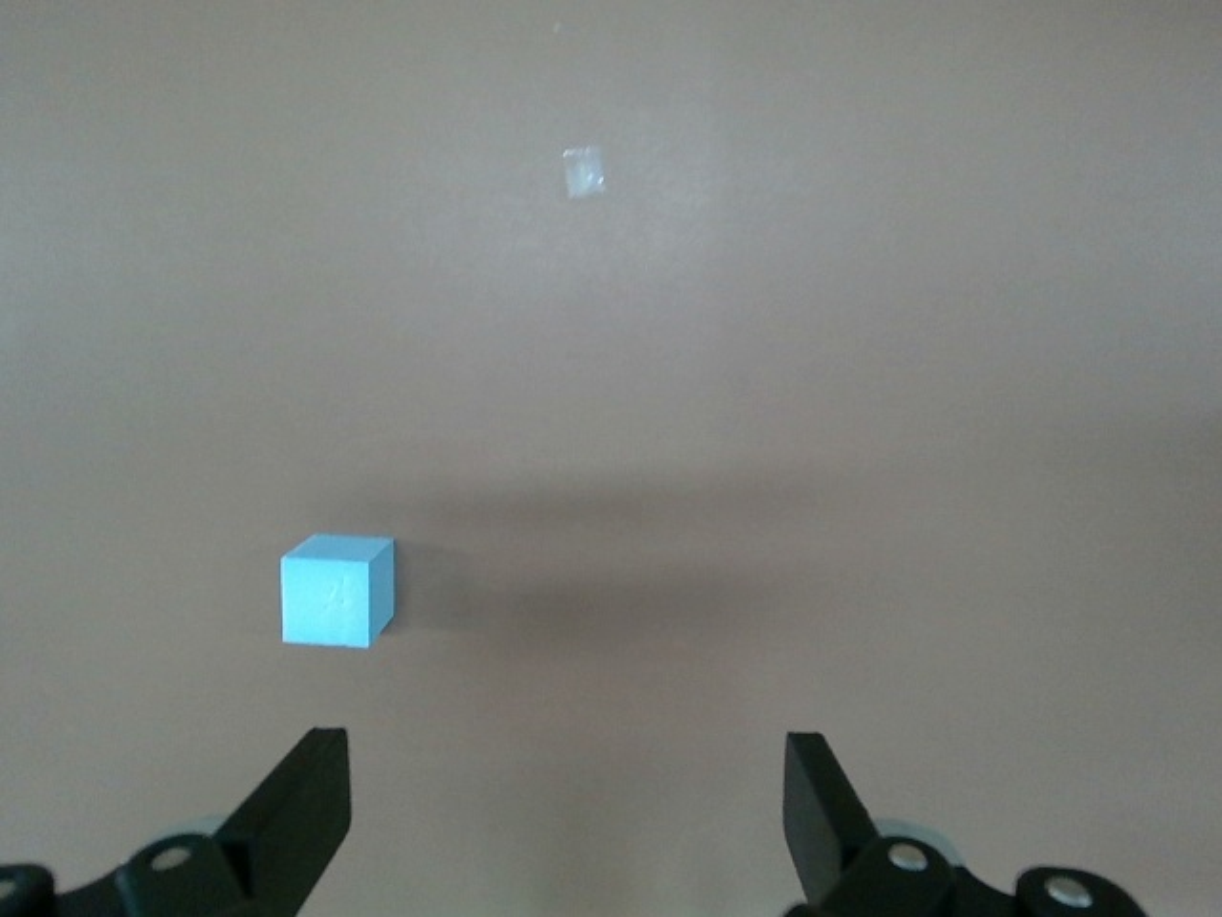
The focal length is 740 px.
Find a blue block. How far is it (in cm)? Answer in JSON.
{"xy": [337, 577], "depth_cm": 50.1}
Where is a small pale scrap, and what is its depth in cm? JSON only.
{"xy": [583, 161], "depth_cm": 49.4}
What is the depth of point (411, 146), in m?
0.49
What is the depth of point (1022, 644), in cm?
56.9
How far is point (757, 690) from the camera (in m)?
0.58
